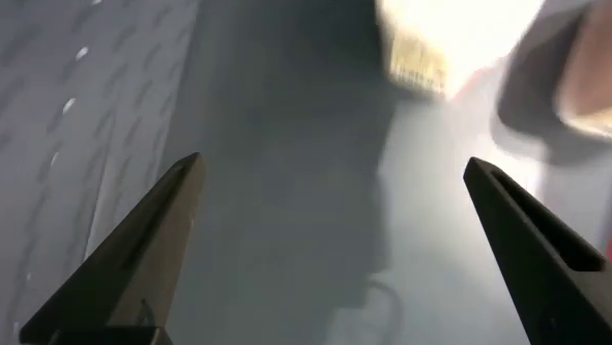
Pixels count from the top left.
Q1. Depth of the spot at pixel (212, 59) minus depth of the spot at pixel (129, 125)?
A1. Around 5 cm.

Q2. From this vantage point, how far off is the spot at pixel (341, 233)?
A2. Around 23 cm.

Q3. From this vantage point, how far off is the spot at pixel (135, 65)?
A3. Around 20 cm.

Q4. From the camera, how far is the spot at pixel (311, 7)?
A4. Around 25 cm.

